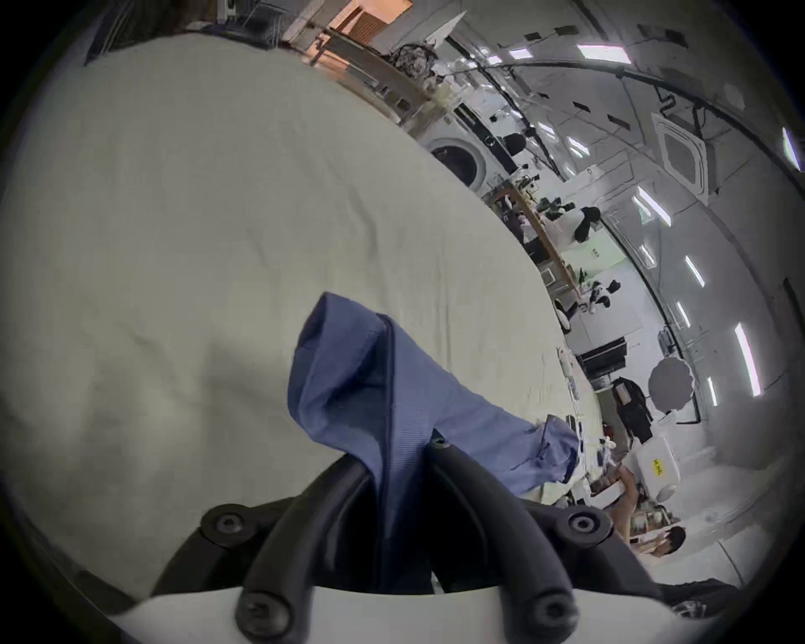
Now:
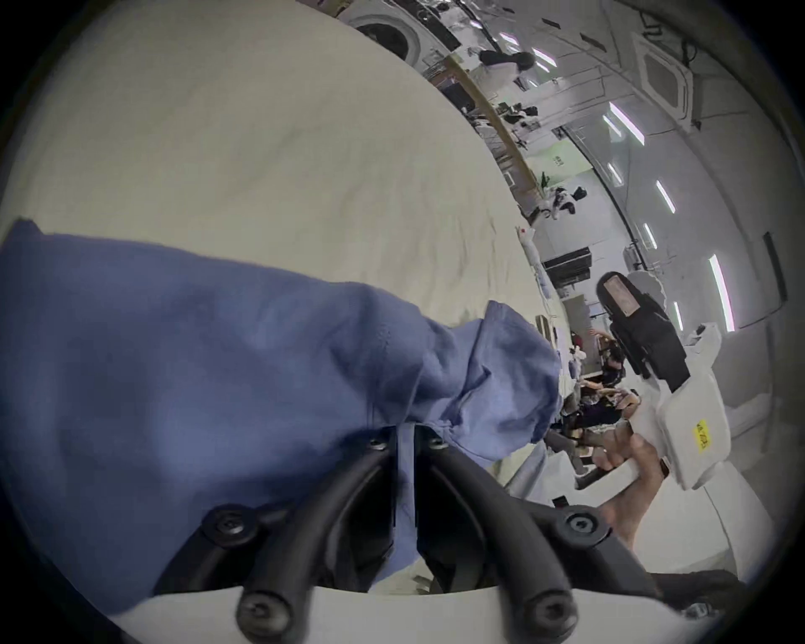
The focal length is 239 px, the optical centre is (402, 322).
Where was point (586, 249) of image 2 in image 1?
[622, 339]
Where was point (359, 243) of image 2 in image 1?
[493, 395]
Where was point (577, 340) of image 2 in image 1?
[609, 430]
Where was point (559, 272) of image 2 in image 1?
[595, 362]
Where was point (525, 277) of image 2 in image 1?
[557, 389]
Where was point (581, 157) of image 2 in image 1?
[615, 247]
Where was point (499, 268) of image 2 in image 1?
[541, 389]
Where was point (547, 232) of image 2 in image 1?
[585, 326]
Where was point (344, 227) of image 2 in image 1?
[490, 389]
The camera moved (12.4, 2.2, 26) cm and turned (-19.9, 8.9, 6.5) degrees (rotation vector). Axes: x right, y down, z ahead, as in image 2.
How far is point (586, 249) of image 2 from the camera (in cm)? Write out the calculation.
In image 1: (622, 339)
Lens distortion: too large to triangulate
Depth ≈ 432.6 cm
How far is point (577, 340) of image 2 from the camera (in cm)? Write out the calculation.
In image 1: (609, 430)
Lens distortion: too large to triangulate
Depth ≈ 277.8 cm
